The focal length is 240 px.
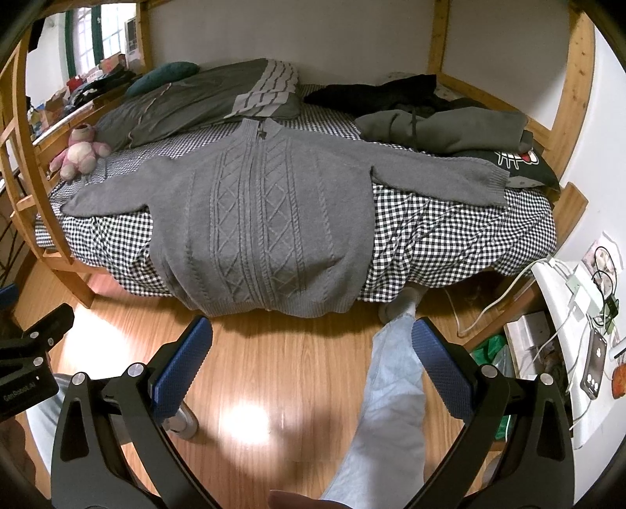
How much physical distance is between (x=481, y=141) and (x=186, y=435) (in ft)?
4.13

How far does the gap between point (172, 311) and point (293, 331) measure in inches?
20.65

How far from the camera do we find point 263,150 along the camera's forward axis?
0.61 metres

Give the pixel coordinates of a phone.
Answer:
(593, 367)

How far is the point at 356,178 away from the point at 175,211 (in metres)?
0.42

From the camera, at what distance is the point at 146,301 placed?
910 mm

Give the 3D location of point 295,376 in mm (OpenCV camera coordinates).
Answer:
(-43, 408, 729)

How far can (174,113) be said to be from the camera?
2.625 ft

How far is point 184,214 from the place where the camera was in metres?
0.50

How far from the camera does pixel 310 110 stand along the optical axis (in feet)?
3.01

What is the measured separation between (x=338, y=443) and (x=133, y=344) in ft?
2.89

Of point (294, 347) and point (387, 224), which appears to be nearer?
point (387, 224)

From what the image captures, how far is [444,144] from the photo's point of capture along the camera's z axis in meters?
0.57

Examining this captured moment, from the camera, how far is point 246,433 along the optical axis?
595 millimetres

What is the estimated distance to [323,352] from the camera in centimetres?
78.1

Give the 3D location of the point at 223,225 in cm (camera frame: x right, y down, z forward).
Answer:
(-18.5, -6.2, 49.7)

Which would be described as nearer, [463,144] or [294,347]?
[463,144]
